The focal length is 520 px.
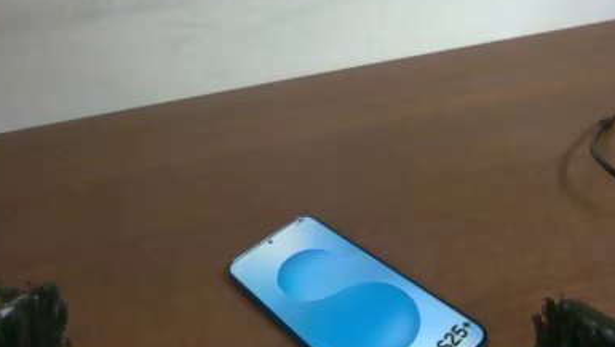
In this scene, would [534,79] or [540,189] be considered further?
[534,79]

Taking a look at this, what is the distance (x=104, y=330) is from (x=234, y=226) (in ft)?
0.380

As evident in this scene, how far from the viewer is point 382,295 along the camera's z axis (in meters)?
0.316

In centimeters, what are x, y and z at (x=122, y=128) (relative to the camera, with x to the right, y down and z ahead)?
(-20.8, -5.1, 58.4)

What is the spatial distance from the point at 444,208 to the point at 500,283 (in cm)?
7.9

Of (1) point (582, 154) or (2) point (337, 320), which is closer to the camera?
(2) point (337, 320)

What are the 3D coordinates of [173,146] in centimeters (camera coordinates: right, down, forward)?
(-13.6, -2.8, 52.9)

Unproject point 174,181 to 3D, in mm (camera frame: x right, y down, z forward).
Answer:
(-120, 7, 473)

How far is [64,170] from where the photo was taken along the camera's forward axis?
522 millimetres

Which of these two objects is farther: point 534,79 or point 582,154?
point 534,79

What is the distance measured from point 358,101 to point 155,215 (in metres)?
0.240

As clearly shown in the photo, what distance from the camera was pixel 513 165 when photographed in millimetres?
416

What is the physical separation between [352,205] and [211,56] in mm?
288

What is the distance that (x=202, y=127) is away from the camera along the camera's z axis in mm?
554

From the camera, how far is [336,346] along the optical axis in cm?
29.2

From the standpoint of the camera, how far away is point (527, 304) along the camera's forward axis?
0.304 meters

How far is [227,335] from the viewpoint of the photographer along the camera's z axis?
1.051 ft

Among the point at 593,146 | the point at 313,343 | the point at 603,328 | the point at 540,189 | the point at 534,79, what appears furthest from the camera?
the point at 534,79

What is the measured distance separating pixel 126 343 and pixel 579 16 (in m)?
0.608

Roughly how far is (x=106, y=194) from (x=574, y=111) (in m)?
0.433

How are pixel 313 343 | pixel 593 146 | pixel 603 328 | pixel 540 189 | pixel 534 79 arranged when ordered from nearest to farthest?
pixel 603 328 → pixel 313 343 → pixel 540 189 → pixel 593 146 → pixel 534 79

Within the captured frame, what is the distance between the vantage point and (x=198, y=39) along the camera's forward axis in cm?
58.2

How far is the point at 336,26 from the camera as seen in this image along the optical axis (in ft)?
1.941
